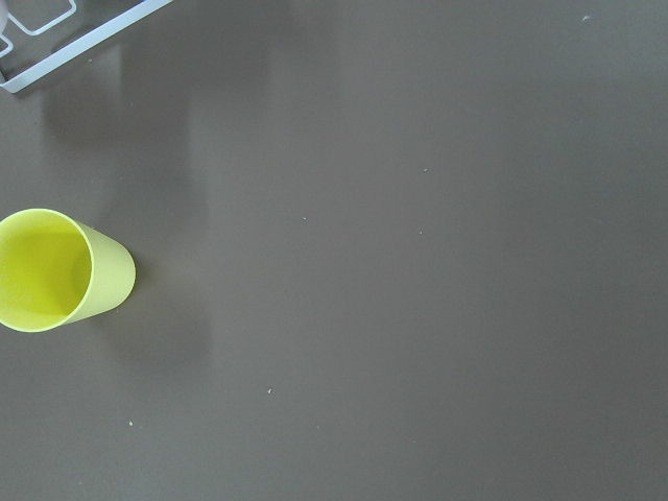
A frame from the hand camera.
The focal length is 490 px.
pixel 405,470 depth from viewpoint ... 35.6 cm
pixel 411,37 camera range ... 38.7 cm
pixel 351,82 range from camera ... 38.5 cm
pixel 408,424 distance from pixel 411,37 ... 30.0 cm
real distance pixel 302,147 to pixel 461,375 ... 21.2 cm
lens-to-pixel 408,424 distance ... 35.9 cm
